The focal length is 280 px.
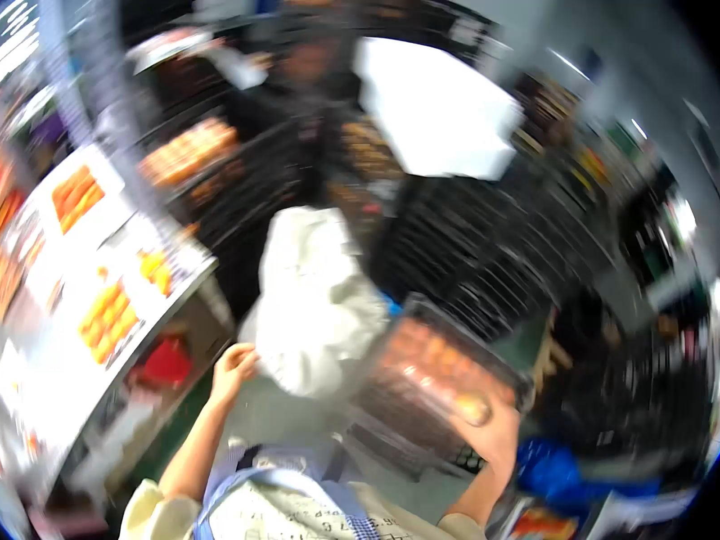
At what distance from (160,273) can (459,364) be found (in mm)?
804

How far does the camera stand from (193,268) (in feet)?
1.961

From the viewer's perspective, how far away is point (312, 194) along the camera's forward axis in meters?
1.070

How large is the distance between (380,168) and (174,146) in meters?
0.665

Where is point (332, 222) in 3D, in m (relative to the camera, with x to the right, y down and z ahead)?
(-0.087, -0.152, 0.872)

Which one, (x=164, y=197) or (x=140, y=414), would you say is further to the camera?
(x=140, y=414)

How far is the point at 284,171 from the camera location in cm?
89.8

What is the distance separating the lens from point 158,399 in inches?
31.71

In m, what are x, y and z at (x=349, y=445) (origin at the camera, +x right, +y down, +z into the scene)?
(-0.022, 0.581, 0.789)

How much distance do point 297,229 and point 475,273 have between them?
690mm

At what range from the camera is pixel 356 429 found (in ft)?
2.486

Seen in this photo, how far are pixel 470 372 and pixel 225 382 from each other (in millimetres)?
594

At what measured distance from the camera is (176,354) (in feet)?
2.747

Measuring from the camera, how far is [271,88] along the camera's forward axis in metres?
0.787

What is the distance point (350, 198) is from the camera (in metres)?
1.051

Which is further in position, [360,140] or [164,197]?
[360,140]

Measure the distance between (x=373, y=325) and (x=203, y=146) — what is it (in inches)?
28.56

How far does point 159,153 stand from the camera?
0.580 m

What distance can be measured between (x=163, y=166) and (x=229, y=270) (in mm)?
482

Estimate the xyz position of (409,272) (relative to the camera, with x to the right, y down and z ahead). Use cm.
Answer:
(22.9, 1.1, 126.6)
